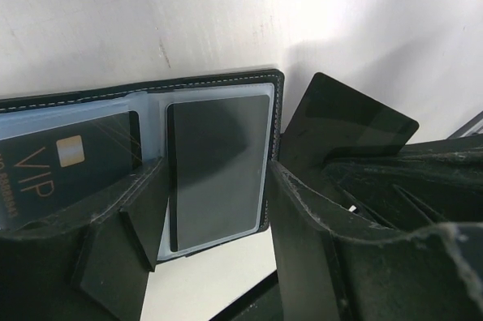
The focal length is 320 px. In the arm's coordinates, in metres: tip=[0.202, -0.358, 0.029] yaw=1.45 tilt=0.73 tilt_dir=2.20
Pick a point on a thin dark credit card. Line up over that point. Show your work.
Thin dark credit card: pixel (38, 173)
Spot straight below the gripper: (208, 156)
Gap right in the image ≈ -0.071 m
Gap up in the image ≈ 0.014 m (as if seen from straight overhead; perspective puts the point's pixel below the landing spot)
Image right, in the arm's axes = (cos(yaw), sin(yaw)) = (cos(1.45), sin(1.45)) = (0.121, 0.993)
Image up, in the arm's axes = (-sin(yaw), cos(yaw)) = (-0.993, 0.121)
Move = gap right * image right + gap up * image up = -0.071 * (0.121, 0.993) + 0.014 * (-0.993, 0.121) = (-0.022, -0.069) m
Goal = tip + move = (0.202, -0.358) + (-0.022, -0.069) = (0.180, -0.427) m
Length of the move = sqrt((-0.022)^2 + (-0.069)^2) = 0.072 m
Lined up before moving (within 0.02 m)? 0.072 >= 0.02, so no
